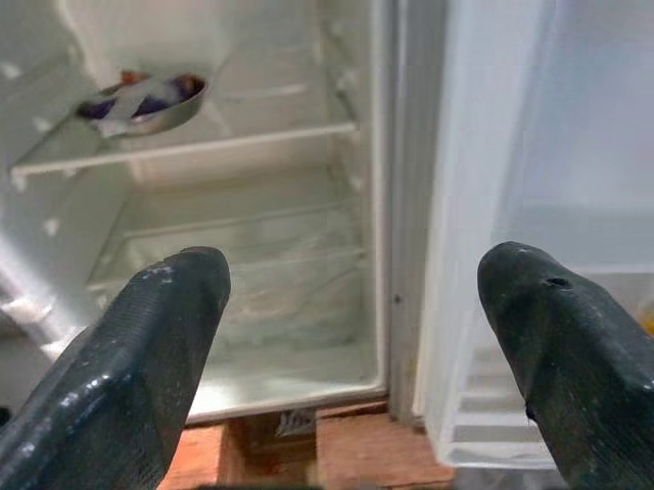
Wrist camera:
Input: Measure how far point (280,131) and point (170,354) are from each other.
a. 23.5 cm
b. 42.5 cm
Output: b.
Input: From where this photo was taken, how far away is point (287,371)?
a. 70.3 cm
b. 121.9 cm
c. 366.5 cm
d. 211.4 cm
Output: a.
Input: Please give distance of point (614,321) from point (493,84).
a. 20.6 cm
b. 72.6 cm
c. 11.0 cm
d. 38.7 cm
Output: a.
Input: What's the range from the camera to point (280,131)?
a. 46.6 cm
b. 96.0 cm
c. 11.0 cm
d. 22.6 cm
Output: a.
Input: Determine whether point (493,84) or point (170,354) is closer to the camera.
a. point (170,354)
b. point (493,84)
Output: a.
Input: Which is farther away in this picture, point (614,321) or point (408,109)?
a. point (614,321)
b. point (408,109)
Output: b.
